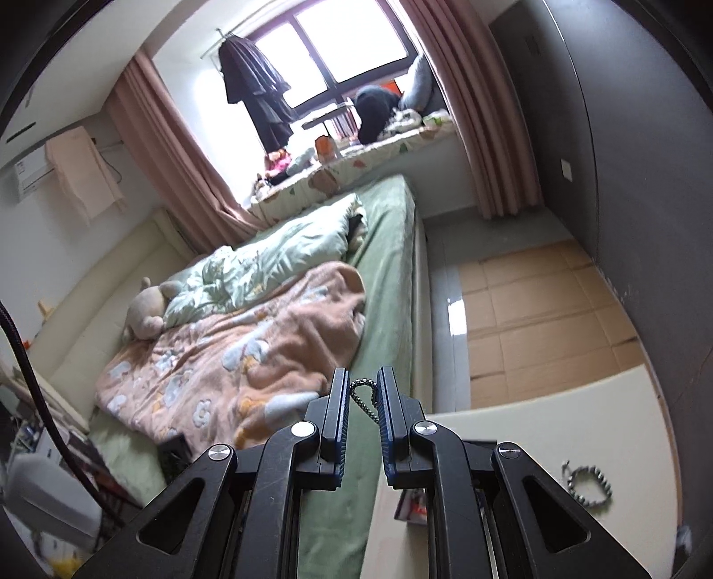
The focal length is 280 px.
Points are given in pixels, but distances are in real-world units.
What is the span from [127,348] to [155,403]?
784 millimetres

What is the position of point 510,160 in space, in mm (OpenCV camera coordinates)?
(812, -799, 1181)

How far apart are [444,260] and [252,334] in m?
1.106

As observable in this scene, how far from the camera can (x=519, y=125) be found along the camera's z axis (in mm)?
1038

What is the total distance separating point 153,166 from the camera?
4.800 ft

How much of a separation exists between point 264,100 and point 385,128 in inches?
36.51

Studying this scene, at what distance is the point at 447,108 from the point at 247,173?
5.329ft

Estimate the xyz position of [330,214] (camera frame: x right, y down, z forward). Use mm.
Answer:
(-110, -339, 967)

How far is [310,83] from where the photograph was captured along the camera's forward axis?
6.076 ft

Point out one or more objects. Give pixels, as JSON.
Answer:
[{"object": "silver chain", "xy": [363, 394]}]

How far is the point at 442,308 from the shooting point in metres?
1.178

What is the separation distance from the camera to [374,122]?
1515 mm

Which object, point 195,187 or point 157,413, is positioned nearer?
point 157,413

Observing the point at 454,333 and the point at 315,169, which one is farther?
the point at 315,169

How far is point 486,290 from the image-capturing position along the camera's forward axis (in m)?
1.123

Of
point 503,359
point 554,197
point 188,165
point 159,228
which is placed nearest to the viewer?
point 503,359

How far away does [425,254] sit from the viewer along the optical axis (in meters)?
1.273

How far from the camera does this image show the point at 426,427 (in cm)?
7.8
